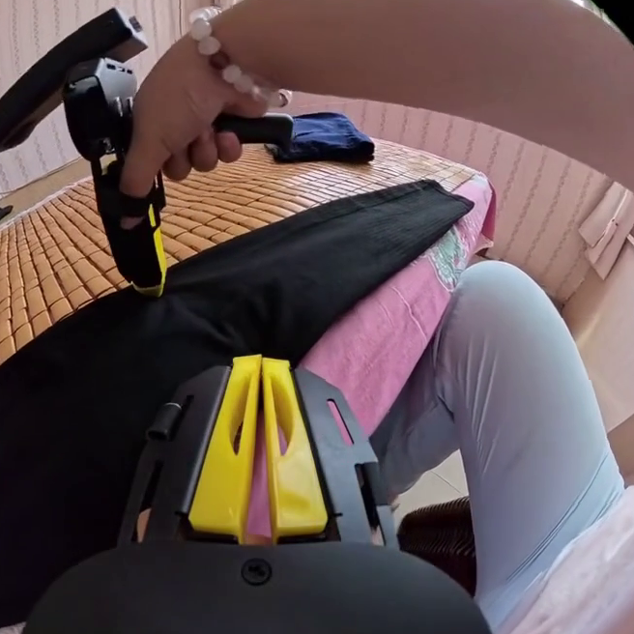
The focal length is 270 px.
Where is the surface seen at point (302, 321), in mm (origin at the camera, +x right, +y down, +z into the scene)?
(-12, 3, 227)

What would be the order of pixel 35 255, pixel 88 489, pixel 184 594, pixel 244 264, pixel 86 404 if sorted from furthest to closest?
pixel 35 255 > pixel 244 264 > pixel 86 404 > pixel 88 489 > pixel 184 594

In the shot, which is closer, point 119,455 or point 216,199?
point 119,455

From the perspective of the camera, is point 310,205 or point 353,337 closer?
point 353,337

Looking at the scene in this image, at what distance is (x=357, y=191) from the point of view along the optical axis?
533 millimetres

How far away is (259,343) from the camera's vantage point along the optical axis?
0.21 metres

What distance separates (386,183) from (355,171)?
0.325ft

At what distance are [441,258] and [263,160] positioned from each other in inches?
22.37

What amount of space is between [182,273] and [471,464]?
459mm

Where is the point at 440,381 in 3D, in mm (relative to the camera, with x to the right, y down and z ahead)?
(198, 95, 408)

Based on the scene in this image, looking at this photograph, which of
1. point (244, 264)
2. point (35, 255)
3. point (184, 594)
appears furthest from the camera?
point (35, 255)

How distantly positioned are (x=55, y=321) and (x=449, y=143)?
207.6cm

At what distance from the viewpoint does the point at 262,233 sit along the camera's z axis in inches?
13.09

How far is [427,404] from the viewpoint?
0.45m

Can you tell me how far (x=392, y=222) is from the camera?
1.309 ft

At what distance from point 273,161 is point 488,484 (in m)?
0.84

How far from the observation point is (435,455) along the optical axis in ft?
1.61

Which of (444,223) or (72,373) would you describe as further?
(444,223)

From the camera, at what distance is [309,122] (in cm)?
83.0

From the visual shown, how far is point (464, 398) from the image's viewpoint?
1.180 ft

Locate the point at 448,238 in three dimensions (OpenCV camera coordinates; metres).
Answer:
(0.233, -0.141, 0.452)

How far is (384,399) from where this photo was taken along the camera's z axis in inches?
9.70

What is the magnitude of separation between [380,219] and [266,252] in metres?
0.20
